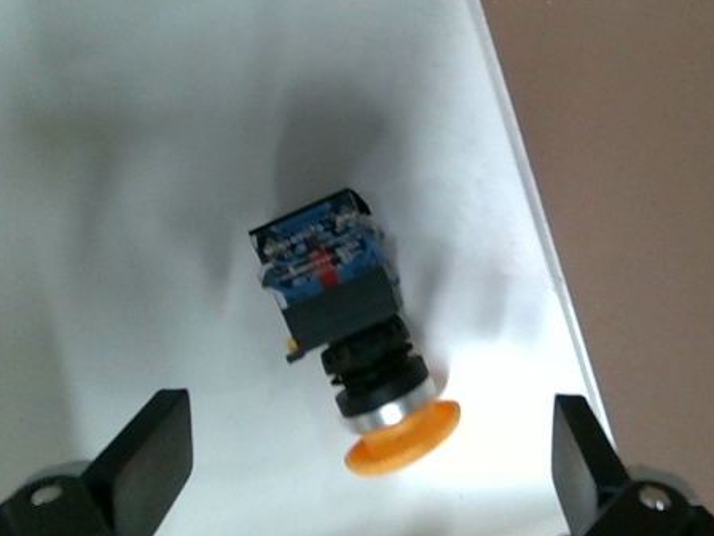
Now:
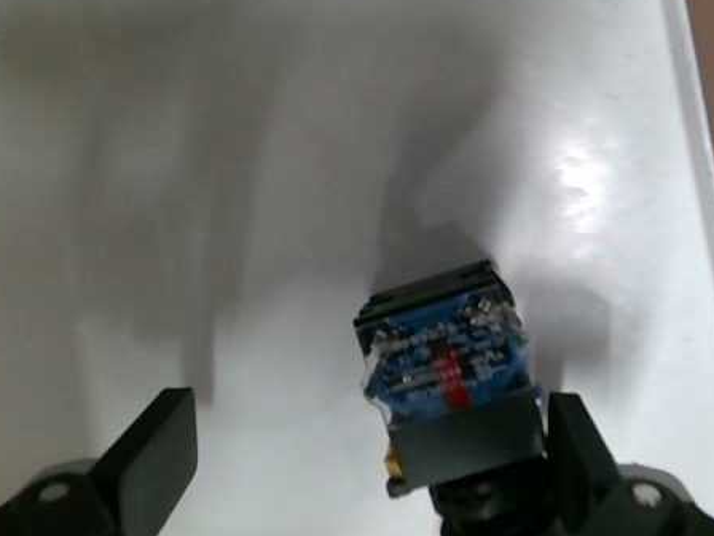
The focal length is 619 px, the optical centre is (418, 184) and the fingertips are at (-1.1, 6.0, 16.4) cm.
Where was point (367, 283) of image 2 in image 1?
[268, 216]
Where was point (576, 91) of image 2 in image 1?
[410, 64]
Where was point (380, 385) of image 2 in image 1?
[273, 277]
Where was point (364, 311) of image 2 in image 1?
[257, 226]
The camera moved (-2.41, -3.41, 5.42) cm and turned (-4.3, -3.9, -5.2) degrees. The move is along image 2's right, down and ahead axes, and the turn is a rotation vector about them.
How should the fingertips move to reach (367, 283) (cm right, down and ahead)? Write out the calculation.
Match in image 1: (268, 216)
Lens distortion: small
With the camera's turn undone = (268, 216) rotated by (4.3, 3.9, 5.2) degrees = (312, 158)
Disparity in y = 158 - 283 = -125 px
Pixels from centre = 158 - 184 = -26 px
Depth = (focal length × move down - pixels from centre × move ahead) / disparity = (619 × (-3.41) - (-26) × 5.42) / (-125) = (-2110.79 - (-140.92)) / (-125) = -1969.87 / (-125) = 15.8 cm
Right of the camera = (x - centre x) × depth / focal length = (367 - 418) × 15.8 / 619 = -1.3 cm
Down from the camera = (y - centre y) × depth / focal length = (283 - 184) × 15.8 / 619 = 2.5 cm
Offset = (right, down, depth) - fingertips = (-1.3, 2.5, 15.8) - (-1.1, 6.0, 16.4) = (-0.2, -3.5, -0.6) cm
Between the fingers? no
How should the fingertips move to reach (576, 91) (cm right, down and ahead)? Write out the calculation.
Match in image 1: (410, 64)
Lens distortion: small
With the camera's turn undone = (410, 64) rotated by (4.3, 3.9, 5.2) degrees = (466, 16)
Disparity in x = 466 - 576 = -110 px
Pixels from centre = 466 - 418 = 48 px
Depth = (focal length × move right - pixels from centre × move ahead) / disparity = (619 × (-2.41) - 48 × 5.42) / (-110) = (-1491.79 - 260.16) / (-110) = -1751.95 / (-110) = 15.9 cm
Right of the camera = (x - centre x) × depth / focal length = (576 - 418) × 15.9 / 619 = 4.1 cm
Down from the camera = (y - centre y) × depth / focal length = (91 - 184) × 15.9 / 619 = -2.4 cm
Offset = (right, down, depth) - fingertips = (4.1, -2.4, 15.9) - (-1.1, 6.0, 16.4) = (5.2, -8.4, -0.5) cm
Between the fingers? no
